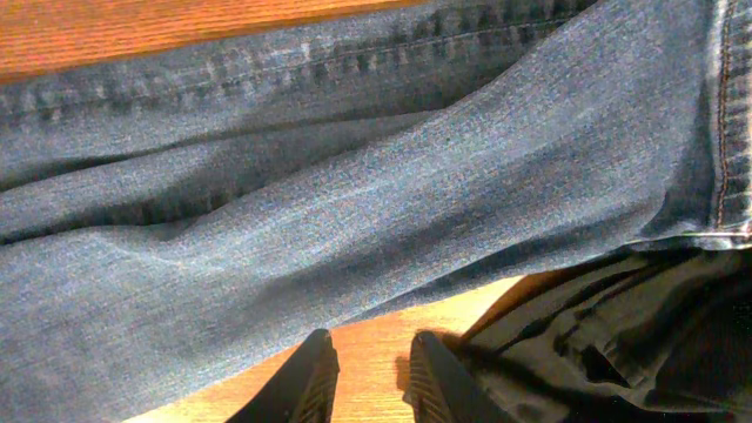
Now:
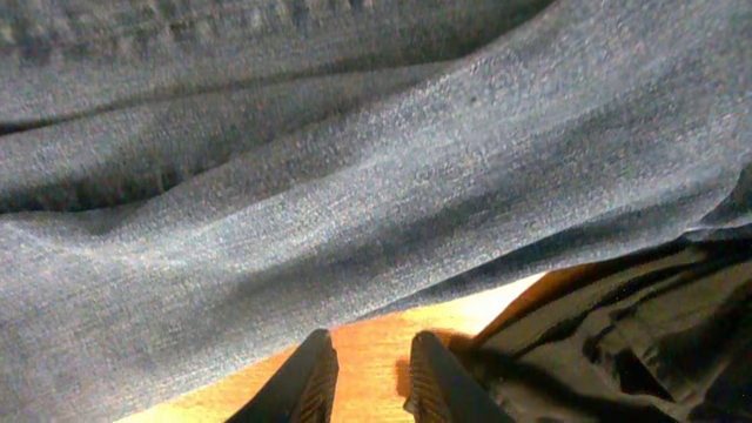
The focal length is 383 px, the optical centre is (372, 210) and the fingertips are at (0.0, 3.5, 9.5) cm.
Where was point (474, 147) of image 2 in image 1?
[454, 175]
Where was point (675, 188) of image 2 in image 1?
[615, 206]
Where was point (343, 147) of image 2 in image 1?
[355, 173]
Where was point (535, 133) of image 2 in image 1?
[501, 164]
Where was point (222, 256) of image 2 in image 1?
[254, 263]
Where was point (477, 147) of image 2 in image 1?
[457, 175]
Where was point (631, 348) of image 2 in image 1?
[594, 343]
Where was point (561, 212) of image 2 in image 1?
[522, 224]
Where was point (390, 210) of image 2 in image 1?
[390, 225]
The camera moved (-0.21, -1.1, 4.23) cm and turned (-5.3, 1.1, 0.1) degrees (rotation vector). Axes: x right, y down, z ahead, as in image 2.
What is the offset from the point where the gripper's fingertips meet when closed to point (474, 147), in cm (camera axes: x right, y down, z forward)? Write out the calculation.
In image 1: (454, 175)
Lens distortion: small
Corrected for the turn = (454, 175) rotated by (5.3, -1.1, -0.1) degrees = (447, 139)
Shift in x = 447 - 474 = -27 px
Pixels from centre = 447 - 372 = 75 px
Depth = (focal length · move right - pixels from centre · move ahead) / shift = (383 · (-0.21) - 75 · 4.23) / (-27) = (-80.43 - 317.25) / (-27) = -397.68 / (-27) = 14.7 cm
Right of the camera = (x - centre x) · depth / focal length = (474 - 372) · 14.7 / 383 = 3.9 cm
Down from the camera = (y - centre y) · depth / focal length = (147 - 210) · 14.7 / 383 = -2.4 cm
Offset = (right, down, depth) - fingertips = (3.9, -2.4, 14.7) - (0.0, 3.5, 9.5) = (3.9, -5.9, 5.2) cm
Is that point where the fingertips would close? no
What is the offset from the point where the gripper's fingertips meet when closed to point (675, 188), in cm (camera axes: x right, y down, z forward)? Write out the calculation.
In image 1: (615, 206)
Lens distortion: small
Corrected for the turn = (615, 206) rotated by (5.3, -1.1, -0.1) degrees = (606, 170)
Shift in x = 606 - 675 = -69 px
Pixels from centre = 606 - 372 = 234 px
Depth = (focal length · move right - pixels from centre · move ahead) / shift = (383 · (-0.21) - 234 · 4.23) / (-69) = (-80.43 - 989.82) / (-69) = -1070.25 / (-69) = 15.5 cm
Right of the camera = (x - centre x) · depth / focal length = (675 - 372) · 15.5 / 383 = 12.3 cm
Down from the camera = (y - centre y) · depth / focal length = (188 - 210) · 15.5 / 383 = -0.9 cm
Offset = (right, down, depth) - fingertips = (12.3, -0.9, 15.5) - (0.0, 3.5, 9.5) = (12.3, -4.4, 6.0) cm
Is that point where the fingertips would close? no
